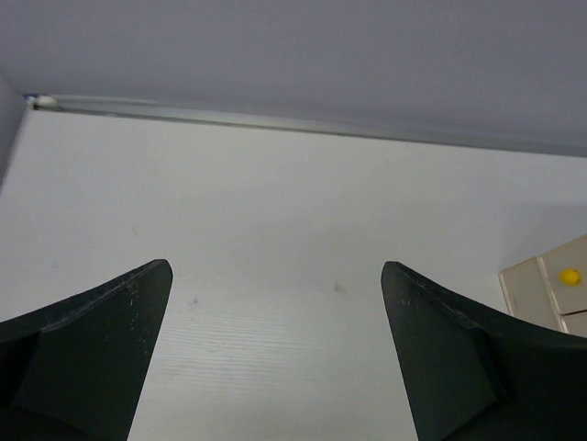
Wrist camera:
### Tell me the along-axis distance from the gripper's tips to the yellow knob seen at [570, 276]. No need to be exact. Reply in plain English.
Depth-wise, along the approach, the yellow knob seen at [570, 276] lies in front of the fingers by 0.13 m.

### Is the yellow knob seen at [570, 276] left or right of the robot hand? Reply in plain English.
With respect to the fingers, the yellow knob seen at [570, 276] is located on the right.

